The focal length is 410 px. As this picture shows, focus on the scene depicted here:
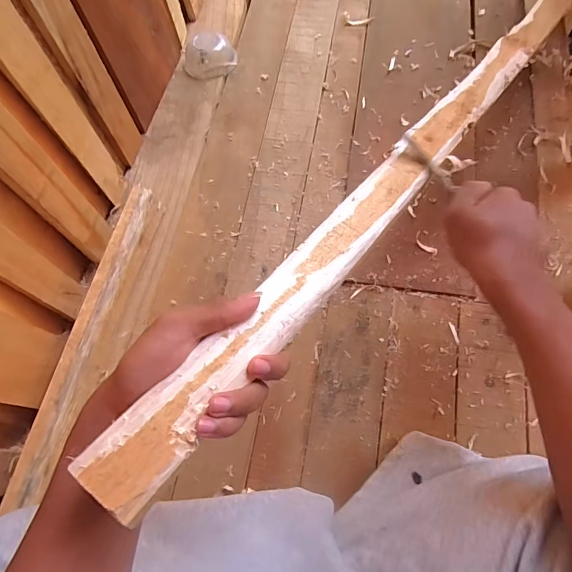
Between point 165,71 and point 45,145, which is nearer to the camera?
point 45,145

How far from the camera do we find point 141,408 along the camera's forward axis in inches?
10.00

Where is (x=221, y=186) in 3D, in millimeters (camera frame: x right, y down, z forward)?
(-104, -162, 662)

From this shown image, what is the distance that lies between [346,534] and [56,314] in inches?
17.18

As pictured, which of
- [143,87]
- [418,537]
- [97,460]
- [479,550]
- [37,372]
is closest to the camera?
[97,460]

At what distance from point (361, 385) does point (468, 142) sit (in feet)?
1.431

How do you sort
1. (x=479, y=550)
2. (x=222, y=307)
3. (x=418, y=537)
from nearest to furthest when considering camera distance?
(x=222, y=307) < (x=479, y=550) < (x=418, y=537)

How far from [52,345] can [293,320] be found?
1.197 ft

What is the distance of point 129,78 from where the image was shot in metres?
0.653

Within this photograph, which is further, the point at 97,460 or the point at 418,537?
the point at 418,537

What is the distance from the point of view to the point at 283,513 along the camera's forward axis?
1.272 ft

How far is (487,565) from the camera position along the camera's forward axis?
0.315m

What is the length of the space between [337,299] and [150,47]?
53.1cm

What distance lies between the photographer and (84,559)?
25.2cm

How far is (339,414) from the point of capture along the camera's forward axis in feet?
1.707

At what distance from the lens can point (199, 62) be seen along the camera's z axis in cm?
75.7

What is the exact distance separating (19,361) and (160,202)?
0.974 ft

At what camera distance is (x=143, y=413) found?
25.1 centimetres

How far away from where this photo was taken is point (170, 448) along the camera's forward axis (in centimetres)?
24.0

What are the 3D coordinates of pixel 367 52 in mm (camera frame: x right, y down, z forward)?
(153, -439, 766)

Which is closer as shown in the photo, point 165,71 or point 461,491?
point 461,491

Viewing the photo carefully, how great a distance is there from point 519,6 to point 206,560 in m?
1.023

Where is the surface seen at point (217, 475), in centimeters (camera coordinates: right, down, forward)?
(-8.3, 22.9, 49.2)
